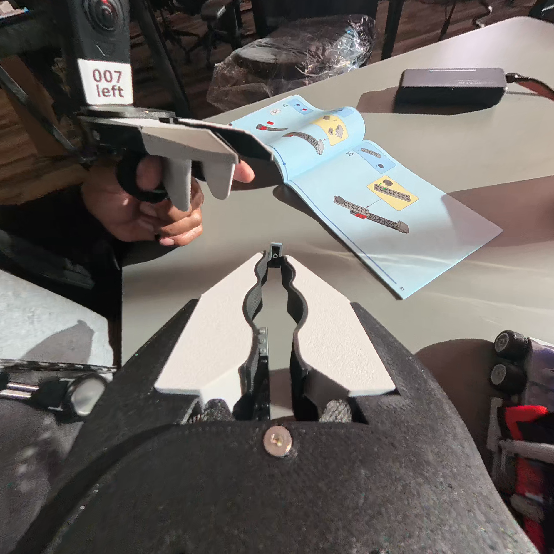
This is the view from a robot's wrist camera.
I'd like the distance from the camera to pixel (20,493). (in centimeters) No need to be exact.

14 centimeters

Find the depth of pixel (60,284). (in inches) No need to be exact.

9 inches

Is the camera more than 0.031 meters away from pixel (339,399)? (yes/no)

yes

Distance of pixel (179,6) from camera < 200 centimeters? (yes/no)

no

